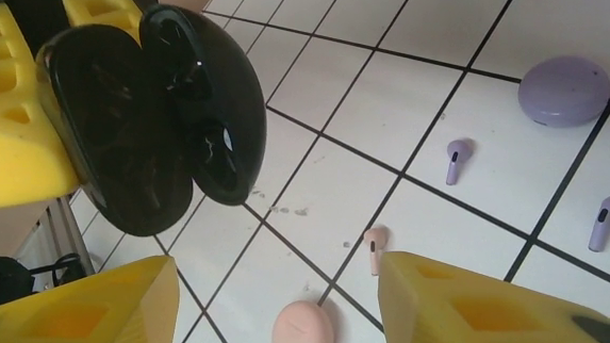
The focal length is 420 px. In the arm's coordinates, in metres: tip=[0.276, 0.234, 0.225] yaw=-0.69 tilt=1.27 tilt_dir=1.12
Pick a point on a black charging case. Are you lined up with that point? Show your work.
Black charging case: pixel (152, 127)
Where the gripper would land if it went straight down: below the image
Offset right in the image ≈ -0.009 m
Offset up in the image ≈ 0.025 m
Image right, in the arm's axes = (cos(yaw), sin(yaw)) = (cos(-0.69), sin(-0.69)) = (0.771, -0.637)
Image up, in the arm's axes = (-sin(yaw), cos(yaw)) = (0.637, 0.771)
Move = offset right × image right + offset up × image up = -0.009 × (0.771, -0.637) + 0.025 × (0.637, 0.771) = (0.009, 0.025) m
Goal = tip + move = (0.276, 0.234) + (0.009, 0.025) = (0.285, 0.259) m
Length of the move = √(0.009² + 0.025²) = 0.027 m
Lined up (within 0.02 m)? 0.027 ≥ 0.02, so no
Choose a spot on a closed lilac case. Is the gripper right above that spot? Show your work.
Closed lilac case: pixel (565, 91)
Where the gripper would land if it went straight down: below the image
Offset right in the image ≈ 0.087 m
Offset up in the image ≈ 0.149 m
Image right, in the arm's axes = (cos(yaw), sin(yaw)) = (cos(-0.69), sin(-0.69)) = (0.771, -0.637)
Image up, in the arm's axes = (-sin(yaw), cos(yaw)) = (0.637, 0.771)
Move = offset right × image right + offset up × image up = 0.087 × (0.771, -0.637) + 0.149 × (0.637, 0.771) = (0.162, 0.059) m
Goal = tip + move = (0.276, 0.234) + (0.162, 0.059) = (0.438, 0.293) m
Length of the move = √(0.162² + 0.059²) = 0.172 m
Lined up (within 0.02 m)? 0.172 ≥ 0.02, so no
